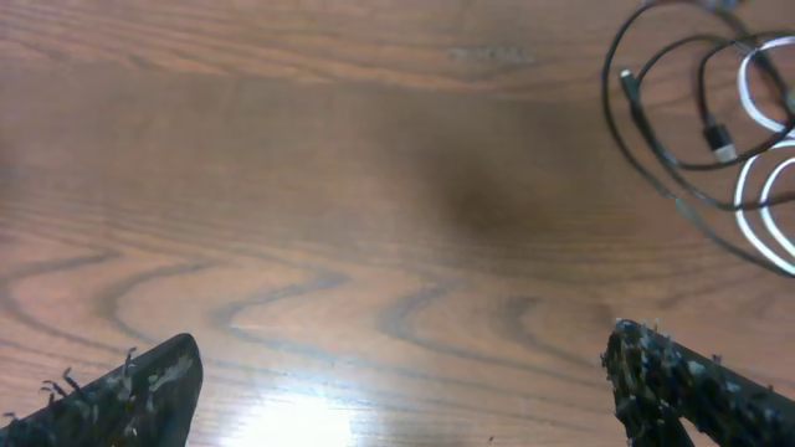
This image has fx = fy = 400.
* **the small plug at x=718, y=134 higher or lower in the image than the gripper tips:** higher
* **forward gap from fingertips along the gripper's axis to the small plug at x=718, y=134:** 28.8cm
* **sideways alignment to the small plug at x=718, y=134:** right by 28.9cm
